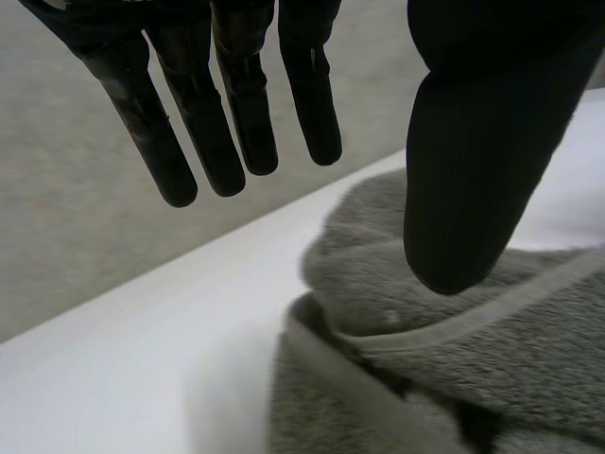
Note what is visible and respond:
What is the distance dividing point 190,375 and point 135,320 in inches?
7.48

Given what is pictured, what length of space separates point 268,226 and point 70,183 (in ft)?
1.02

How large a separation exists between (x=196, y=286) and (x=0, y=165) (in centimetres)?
33.8

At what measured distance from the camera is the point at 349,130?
0.74 m

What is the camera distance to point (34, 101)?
0.53 m

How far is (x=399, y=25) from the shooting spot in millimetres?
746

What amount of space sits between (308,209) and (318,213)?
4.1 cm

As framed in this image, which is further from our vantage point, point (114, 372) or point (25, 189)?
point (25, 189)

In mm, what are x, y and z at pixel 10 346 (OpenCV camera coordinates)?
(-424, 169, 533)

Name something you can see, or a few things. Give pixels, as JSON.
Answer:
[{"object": "towel", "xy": [444, 359]}]

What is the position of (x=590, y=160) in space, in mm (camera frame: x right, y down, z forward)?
(329, -80, 421)

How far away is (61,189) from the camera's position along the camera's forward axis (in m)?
0.56

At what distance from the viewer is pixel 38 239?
1.833 feet

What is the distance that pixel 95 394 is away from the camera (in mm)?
327

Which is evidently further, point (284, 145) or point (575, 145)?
point (284, 145)

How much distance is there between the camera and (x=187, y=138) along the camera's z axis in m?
0.62

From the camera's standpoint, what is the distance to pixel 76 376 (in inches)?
14.66

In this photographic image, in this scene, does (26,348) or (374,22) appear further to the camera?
(374,22)
